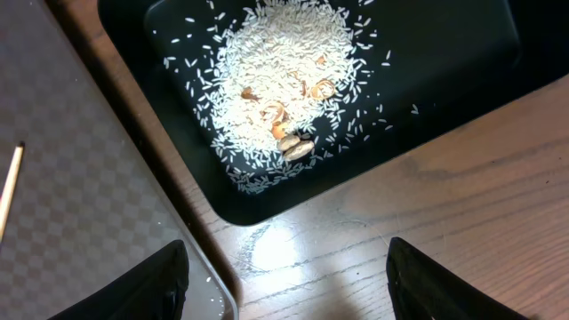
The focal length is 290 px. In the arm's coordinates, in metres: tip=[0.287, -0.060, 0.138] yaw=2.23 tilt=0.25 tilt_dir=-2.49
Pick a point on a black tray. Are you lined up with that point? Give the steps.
Black tray: pixel (481, 49)
Going straight down, the gripper lands at: (282, 168)
Error right in the image ≈ 0.151 m
Error up in the image ≈ 0.095 m
Image right, in the arm's axes = (cos(yaw), sin(yaw)) = (cos(2.23), sin(2.23)) = (-0.612, 0.790)
Image up, in the arm's axes = (-sin(yaw), cos(yaw)) = (-0.790, -0.612)
Move = error right × image right + error up × image up = 0.151 × (-0.612, 0.790) + 0.095 × (-0.790, -0.612) = (-0.167, 0.061) m
New position = tip + move = (0.287, -0.060) + (-0.167, 0.061) = (0.120, 0.001) m
Distance to move = √((-0.167)² + 0.061²) = 0.178 m
Lined up (within 0.02 m)? 0.178 ≥ 0.02, so no
